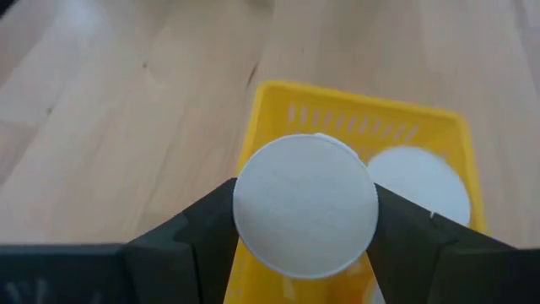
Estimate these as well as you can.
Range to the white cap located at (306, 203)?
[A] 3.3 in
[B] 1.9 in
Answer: [A] 3.3 in
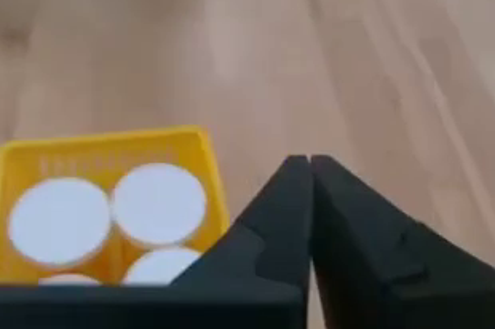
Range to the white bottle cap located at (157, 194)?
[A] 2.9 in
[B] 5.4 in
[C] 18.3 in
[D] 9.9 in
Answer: [D] 9.9 in
